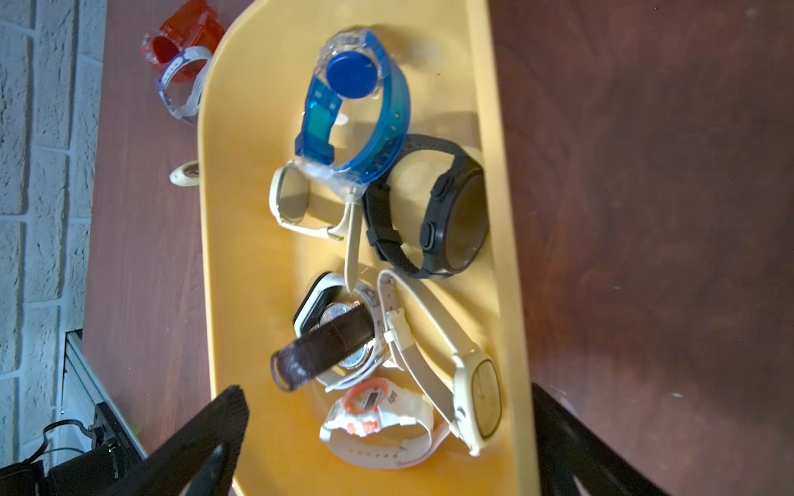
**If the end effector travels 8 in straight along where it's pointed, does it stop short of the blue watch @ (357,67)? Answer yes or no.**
no

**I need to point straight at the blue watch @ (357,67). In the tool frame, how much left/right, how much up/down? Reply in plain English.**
To center the blue watch @ (357,67) on the tool axis, the gripper moves 1.6 cm left and 10.0 cm up.

